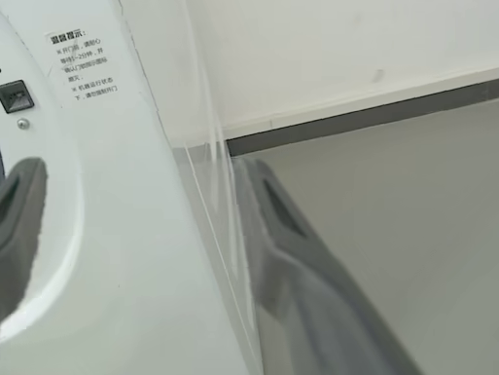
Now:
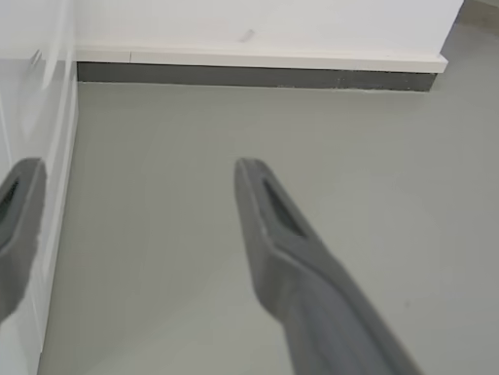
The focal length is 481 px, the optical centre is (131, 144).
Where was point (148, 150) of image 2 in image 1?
[310, 203]
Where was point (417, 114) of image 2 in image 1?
out of view
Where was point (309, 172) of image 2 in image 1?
[481, 189]
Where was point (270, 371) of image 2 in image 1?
out of view
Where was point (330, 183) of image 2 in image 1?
out of view
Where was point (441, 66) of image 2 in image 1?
out of view
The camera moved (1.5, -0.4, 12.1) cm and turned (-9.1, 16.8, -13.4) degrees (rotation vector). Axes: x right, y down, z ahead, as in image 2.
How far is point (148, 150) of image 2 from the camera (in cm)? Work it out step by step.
Same point in image 1: (310, 203)
Lens distortion: small
Corrected for the turn = (310, 203) rotated by (9.1, -16.8, 13.4) degrees = (153, 147)
Shift in x = 153 - 148 = 5 px, too small to triangulate
Depth by eye: about 78.7 cm
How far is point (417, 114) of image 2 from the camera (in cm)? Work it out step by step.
Same point in image 1: out of view, so can't triangulate
Depth by eye: about 86.9 cm
